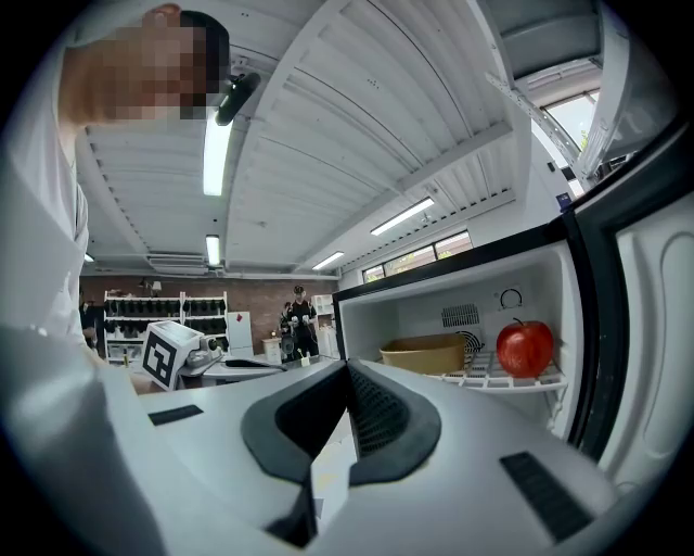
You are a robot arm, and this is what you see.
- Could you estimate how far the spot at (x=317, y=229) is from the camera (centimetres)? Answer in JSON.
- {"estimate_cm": 317}
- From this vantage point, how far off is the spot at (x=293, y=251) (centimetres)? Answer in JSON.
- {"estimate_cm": 395}
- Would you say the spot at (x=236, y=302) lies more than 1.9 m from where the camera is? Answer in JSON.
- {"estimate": true}
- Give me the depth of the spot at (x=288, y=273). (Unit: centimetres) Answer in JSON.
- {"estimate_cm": 458}
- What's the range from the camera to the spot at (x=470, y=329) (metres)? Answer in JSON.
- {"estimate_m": 0.32}
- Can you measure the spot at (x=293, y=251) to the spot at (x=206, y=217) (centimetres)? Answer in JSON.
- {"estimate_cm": 215}
